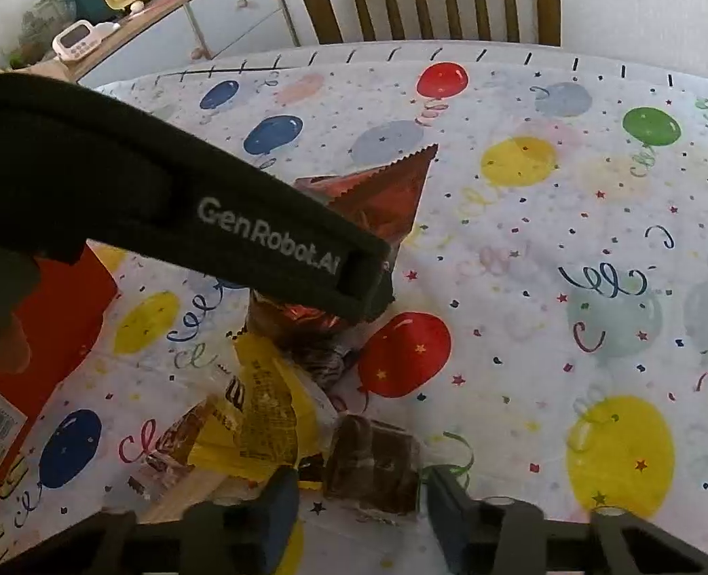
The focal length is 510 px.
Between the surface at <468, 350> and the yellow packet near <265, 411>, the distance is 8 centimetres.
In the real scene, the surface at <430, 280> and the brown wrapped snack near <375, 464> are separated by 10 centimetres, point to point.
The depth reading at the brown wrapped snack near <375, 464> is 14 centimetres.
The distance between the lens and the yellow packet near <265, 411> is 16 centimetres.
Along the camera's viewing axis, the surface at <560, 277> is 21 centimetres out.
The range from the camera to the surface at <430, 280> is 22 centimetres.
